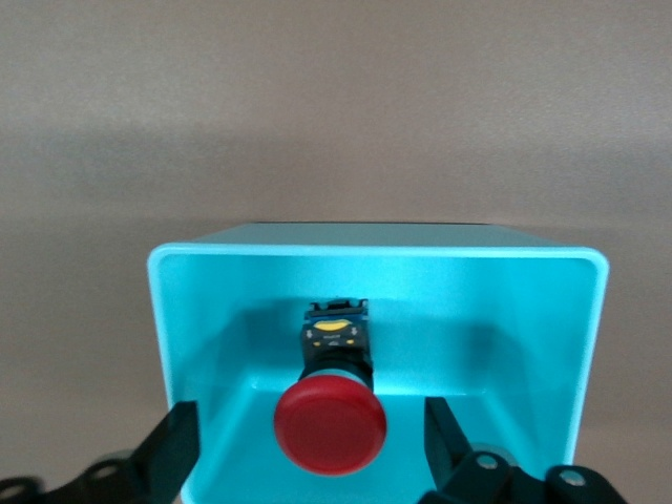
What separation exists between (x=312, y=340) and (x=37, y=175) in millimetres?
155

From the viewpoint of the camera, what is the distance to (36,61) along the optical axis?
179 millimetres

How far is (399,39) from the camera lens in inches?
6.68

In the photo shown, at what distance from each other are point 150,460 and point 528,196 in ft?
0.585

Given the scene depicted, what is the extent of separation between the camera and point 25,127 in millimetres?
187

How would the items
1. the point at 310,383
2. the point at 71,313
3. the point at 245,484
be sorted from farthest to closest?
the point at 71,313
the point at 245,484
the point at 310,383

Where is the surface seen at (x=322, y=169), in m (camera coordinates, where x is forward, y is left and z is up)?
(0.186, 0.007, 0.040)

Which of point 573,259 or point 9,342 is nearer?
point 573,259

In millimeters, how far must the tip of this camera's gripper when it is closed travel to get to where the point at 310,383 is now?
39

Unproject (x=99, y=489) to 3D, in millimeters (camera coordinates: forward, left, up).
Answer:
(98, 58, -57)

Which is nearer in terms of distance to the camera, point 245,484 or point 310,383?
point 310,383

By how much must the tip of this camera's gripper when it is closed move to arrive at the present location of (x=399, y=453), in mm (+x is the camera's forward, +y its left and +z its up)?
(17, -37, -26)

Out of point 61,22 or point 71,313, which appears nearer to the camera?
point 61,22

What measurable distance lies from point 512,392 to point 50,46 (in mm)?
254

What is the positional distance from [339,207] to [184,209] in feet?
0.244

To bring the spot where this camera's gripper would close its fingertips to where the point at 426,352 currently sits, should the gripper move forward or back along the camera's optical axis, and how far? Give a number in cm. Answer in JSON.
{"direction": "forward", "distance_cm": 4.4}

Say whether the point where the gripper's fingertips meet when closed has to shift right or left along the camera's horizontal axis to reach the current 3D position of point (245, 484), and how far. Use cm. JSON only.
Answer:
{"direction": "left", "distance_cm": 2.8}

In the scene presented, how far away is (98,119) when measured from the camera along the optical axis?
185 mm

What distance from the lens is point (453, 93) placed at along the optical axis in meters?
0.175

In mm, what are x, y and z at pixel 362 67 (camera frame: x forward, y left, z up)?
(173, -10, 81)

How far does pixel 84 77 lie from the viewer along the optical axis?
0.180 meters

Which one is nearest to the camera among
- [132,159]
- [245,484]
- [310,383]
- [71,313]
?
[310,383]

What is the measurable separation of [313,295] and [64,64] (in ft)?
0.501

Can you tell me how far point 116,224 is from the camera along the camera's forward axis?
0.198 metres

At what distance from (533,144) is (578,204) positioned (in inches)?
1.38

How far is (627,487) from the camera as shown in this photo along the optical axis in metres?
0.226

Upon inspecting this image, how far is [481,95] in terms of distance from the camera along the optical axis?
17.4cm
